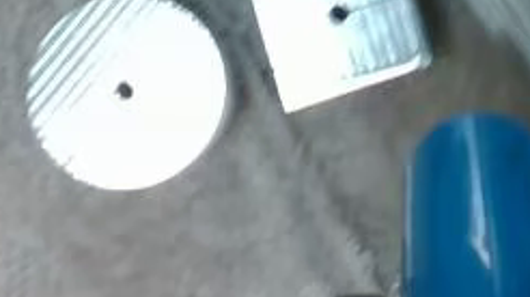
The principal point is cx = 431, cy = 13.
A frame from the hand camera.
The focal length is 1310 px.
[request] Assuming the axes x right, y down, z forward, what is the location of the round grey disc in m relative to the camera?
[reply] (-0.079, 0.017, 0.339)
